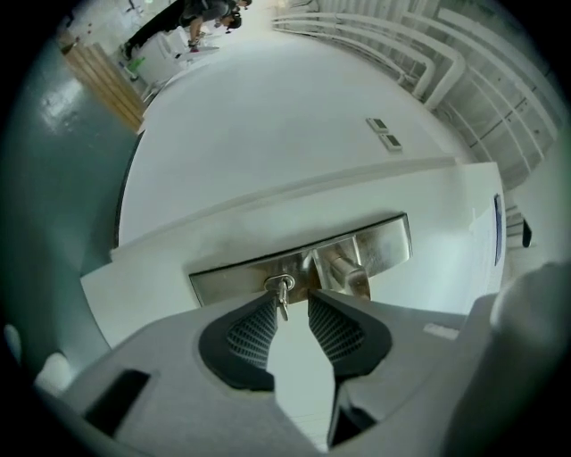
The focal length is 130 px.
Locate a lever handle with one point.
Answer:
[343, 274]

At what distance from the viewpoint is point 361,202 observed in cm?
15.5

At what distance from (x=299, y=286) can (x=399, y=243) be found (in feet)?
0.49

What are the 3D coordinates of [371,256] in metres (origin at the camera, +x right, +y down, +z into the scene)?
(0.107, 0.038, 0.153)

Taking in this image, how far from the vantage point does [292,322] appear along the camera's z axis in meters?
0.16

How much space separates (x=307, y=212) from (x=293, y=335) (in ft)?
0.56

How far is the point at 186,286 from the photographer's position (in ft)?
0.51

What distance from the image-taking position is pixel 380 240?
0.501 feet

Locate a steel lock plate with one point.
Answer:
[303,261]

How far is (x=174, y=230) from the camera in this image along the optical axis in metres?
0.15

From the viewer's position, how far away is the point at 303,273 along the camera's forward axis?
14.6 centimetres

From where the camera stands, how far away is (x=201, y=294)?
144mm

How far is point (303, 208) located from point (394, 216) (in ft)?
0.42

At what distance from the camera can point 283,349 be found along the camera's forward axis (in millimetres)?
161

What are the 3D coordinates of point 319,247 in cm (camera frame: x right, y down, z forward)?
(3.6, 2.3, 14.6)

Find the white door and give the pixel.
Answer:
(268, 143)

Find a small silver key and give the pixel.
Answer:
(281, 295)

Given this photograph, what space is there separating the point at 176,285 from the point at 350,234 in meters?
0.25
